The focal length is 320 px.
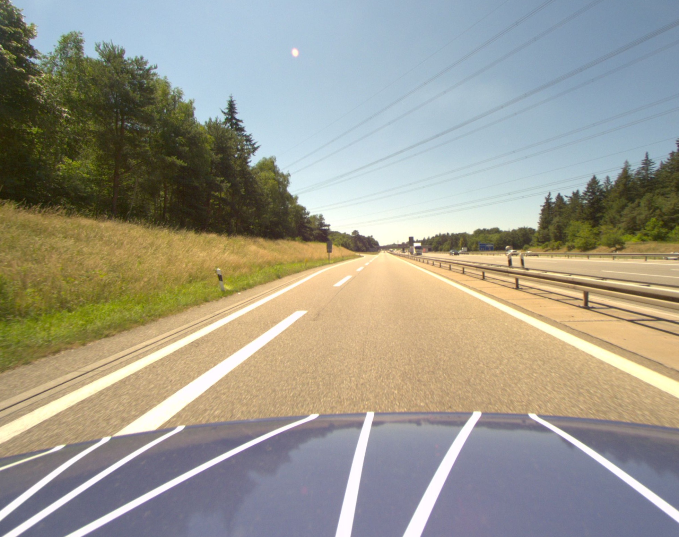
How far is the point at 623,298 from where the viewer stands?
5567 mm

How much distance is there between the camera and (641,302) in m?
5.14

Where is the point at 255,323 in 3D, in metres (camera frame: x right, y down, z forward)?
(-1.99, 1.32, 8.03)

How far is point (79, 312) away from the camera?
26.8 ft

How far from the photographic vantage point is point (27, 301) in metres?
7.40

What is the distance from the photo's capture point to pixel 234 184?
36.3 m

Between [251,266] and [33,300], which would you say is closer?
[33,300]

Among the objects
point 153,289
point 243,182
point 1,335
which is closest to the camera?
point 1,335

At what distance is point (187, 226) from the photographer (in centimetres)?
3215

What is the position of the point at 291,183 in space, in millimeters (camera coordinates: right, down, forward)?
(-8807, -16249, 60870)

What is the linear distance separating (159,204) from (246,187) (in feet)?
42.0

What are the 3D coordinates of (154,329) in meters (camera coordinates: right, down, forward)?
(-4.13, 1.37, 7.71)

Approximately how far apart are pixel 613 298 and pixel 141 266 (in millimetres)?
14275

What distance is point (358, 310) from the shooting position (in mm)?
8992

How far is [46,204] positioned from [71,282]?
16.0 meters

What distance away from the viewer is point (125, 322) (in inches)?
310

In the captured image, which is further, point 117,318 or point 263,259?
point 263,259

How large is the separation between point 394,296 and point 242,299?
5518 millimetres

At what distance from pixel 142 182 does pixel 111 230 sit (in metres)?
13.5

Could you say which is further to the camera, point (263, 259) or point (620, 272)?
point (263, 259)

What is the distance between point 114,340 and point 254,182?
1503 inches

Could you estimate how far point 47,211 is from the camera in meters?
20.2

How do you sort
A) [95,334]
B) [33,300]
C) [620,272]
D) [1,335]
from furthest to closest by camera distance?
[620,272] > [33,300] > [95,334] > [1,335]
